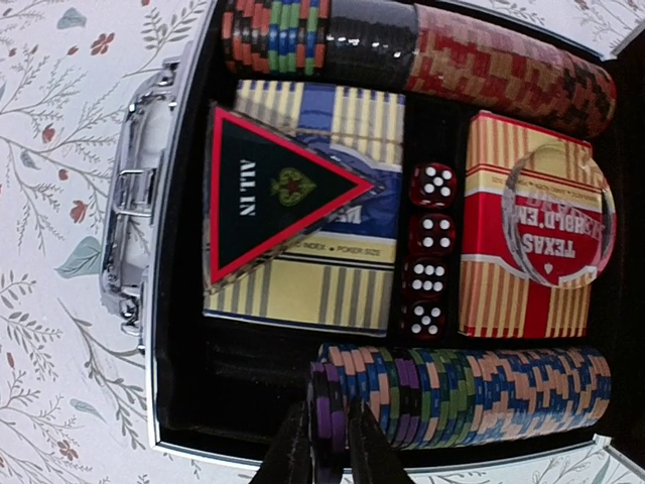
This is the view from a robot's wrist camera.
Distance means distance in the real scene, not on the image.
As the crow flies, the spot at pixel (x=272, y=341) to the spot at pixel (x=518, y=51) is 15.5 cm.
The z-distance from the camera to the spot at pixel (x=518, y=51) is 11.0 cm.
In camera coordinates, the spot at pixel (x=446, y=37) has a depth of 10.9 cm.
Measured point to point, the spot at pixel (x=446, y=37) and the spot at pixel (x=290, y=54) are 6.0 cm apart.
The spot at pixel (x=290, y=54) is at a depth of 11.6 cm.
Depth comparison of the spot at pixel (x=272, y=341) and the spot at pixel (x=372, y=185): the farther is the spot at pixel (x=272, y=341).
The spot at pixel (x=372, y=185) and the spot at pixel (x=515, y=326) sit about 8.0 cm from each other.
